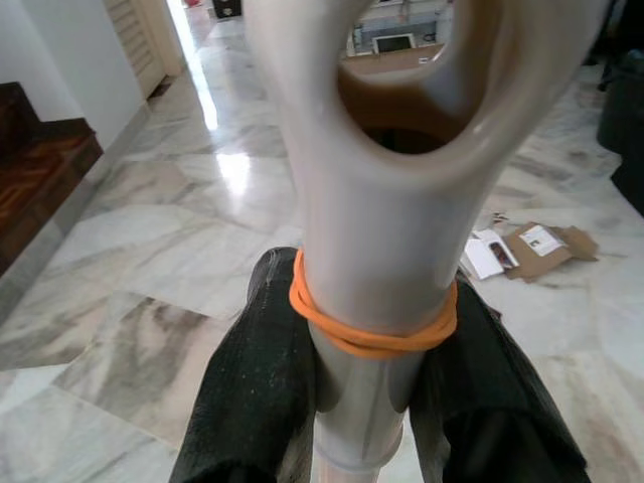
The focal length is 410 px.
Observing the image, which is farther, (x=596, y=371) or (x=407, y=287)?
(x=596, y=371)

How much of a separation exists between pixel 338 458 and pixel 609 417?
95.3cm

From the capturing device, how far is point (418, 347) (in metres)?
0.061

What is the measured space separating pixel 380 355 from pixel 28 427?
46.16 inches

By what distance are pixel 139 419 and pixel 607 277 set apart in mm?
1187

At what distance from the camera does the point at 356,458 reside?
0.294 ft

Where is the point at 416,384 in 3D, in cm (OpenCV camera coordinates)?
(1.6, 2.6, 7.3)

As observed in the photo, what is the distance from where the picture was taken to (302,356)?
6.2 cm

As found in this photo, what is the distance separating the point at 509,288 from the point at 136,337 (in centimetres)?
98.5

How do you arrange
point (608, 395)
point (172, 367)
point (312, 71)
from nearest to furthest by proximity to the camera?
point (312, 71) → point (608, 395) → point (172, 367)

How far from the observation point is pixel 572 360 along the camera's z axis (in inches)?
35.21

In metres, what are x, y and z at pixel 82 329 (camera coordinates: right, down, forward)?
(-0.674, 0.248, 1.123)

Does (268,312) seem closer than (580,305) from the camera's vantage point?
Yes

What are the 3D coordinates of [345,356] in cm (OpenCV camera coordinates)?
(0.3, 1.8, 6.2)

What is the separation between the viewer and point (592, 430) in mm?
793

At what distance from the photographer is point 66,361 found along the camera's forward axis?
1.046 m

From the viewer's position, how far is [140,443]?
867 mm

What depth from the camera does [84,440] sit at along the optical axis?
2.910ft

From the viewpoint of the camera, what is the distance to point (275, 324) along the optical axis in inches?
2.60

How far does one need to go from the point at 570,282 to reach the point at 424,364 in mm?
1162

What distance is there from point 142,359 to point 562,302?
105.5cm

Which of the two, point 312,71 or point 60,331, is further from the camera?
point 60,331

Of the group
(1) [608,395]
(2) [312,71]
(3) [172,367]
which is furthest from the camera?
(3) [172,367]
